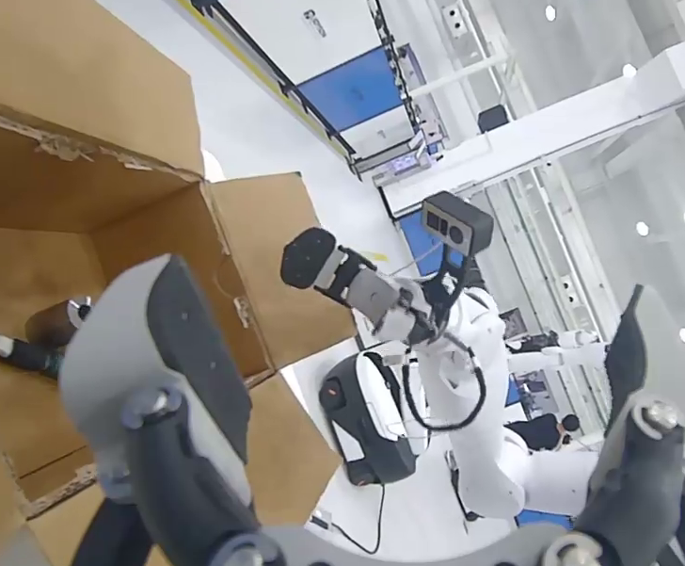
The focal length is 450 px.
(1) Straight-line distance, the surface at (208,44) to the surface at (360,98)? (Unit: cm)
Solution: About 193.0 centimeters.
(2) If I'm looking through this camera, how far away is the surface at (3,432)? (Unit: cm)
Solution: About 38.5 centimeters.
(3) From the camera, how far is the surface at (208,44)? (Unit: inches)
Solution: 115.1 inches.
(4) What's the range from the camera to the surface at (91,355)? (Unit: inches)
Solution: About 3.6 inches.
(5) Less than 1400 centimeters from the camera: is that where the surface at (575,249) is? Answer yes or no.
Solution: Yes.
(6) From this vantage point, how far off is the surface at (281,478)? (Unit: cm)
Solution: Estimated at 40.4 centimeters.
